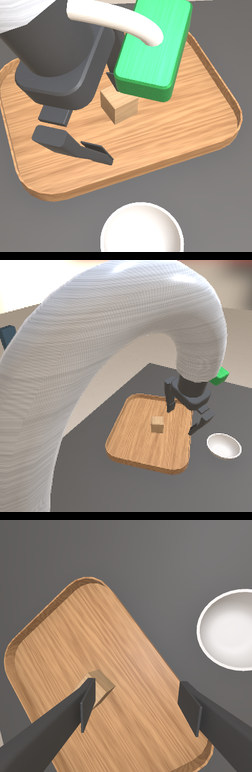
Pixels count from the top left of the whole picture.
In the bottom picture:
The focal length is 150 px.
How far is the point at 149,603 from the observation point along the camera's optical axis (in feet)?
0.682

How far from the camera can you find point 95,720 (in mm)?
224

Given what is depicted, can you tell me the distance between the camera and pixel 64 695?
239 mm

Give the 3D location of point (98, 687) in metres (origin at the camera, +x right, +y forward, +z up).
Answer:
(-0.033, 0.186, -0.049)

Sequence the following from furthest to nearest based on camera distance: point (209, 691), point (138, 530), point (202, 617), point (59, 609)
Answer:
point (59, 609) → point (138, 530) → point (209, 691) → point (202, 617)

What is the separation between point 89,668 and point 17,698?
15.2cm

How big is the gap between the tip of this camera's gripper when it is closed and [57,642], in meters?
0.163

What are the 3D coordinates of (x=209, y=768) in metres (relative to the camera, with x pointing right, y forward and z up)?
(0.100, 0.186, -0.147)

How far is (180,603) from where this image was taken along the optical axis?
0.197 metres

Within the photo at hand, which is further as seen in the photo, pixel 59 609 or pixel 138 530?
pixel 59 609

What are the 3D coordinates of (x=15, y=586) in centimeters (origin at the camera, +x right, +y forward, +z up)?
(-19.4, 27.2, 10.4)

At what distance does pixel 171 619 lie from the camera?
0.200 m

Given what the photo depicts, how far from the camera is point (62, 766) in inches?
9.04

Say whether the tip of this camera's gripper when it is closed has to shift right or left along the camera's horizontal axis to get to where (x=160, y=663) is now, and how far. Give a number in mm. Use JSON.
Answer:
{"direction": "right", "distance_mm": 35}

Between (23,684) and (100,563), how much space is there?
0.763ft

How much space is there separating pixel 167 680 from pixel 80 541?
241 millimetres

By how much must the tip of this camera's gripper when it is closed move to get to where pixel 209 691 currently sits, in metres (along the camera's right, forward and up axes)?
(0.091, 0.049, -0.015)

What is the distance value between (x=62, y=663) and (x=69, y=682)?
0.030m

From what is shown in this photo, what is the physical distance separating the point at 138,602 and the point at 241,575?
0.403 ft

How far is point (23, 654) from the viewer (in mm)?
261

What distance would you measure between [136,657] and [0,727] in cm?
27.9

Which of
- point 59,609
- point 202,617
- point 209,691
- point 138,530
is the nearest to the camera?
point 202,617

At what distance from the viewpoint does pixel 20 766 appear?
0.062m

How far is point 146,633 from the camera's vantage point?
208 mm

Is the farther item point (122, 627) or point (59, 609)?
point (59, 609)

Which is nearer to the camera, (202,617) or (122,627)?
(202,617)
